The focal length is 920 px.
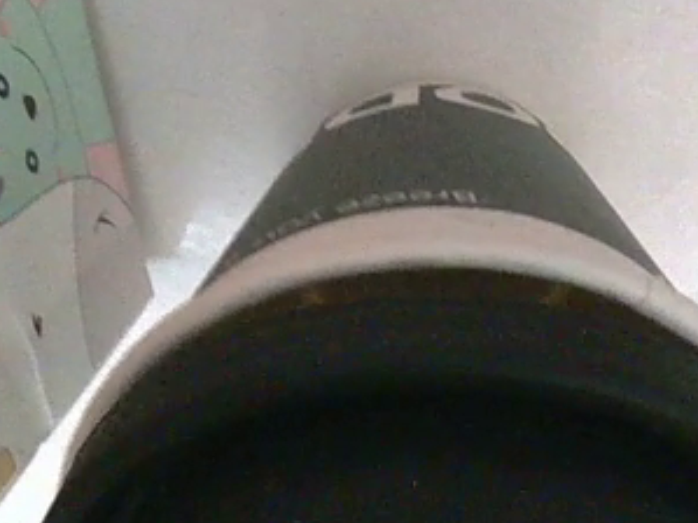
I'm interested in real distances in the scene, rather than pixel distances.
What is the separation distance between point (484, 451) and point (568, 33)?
127 millimetres

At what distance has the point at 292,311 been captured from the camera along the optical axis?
81 mm

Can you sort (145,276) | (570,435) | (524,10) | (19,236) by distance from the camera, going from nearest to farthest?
(570,435), (19,236), (524,10), (145,276)

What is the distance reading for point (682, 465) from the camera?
7.5 centimetres

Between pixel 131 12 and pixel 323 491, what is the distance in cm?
13.6

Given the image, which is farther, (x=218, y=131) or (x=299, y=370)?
(x=218, y=131)

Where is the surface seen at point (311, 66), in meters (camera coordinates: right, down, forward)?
(-0.007, -0.038, 0.185)

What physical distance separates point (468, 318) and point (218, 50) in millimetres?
123

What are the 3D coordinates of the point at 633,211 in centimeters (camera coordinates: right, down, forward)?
(6.1, -1.1, 19.3)

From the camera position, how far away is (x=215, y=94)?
0.19 metres

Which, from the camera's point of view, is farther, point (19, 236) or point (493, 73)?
point (493, 73)

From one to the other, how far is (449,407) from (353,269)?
18 mm

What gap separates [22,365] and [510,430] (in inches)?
3.82

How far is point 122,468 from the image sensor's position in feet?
0.26

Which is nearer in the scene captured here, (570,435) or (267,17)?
(570,435)

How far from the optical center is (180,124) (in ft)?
0.63

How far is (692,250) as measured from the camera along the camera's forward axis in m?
0.20

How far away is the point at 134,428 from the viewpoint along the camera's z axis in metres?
0.08

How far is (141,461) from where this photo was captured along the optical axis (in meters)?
0.08

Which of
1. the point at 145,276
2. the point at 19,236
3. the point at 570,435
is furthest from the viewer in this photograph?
the point at 145,276

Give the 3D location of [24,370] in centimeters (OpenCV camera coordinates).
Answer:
(-5.0, 1.7, 14.6)

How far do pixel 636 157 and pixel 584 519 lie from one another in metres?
0.13

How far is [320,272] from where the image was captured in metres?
0.09
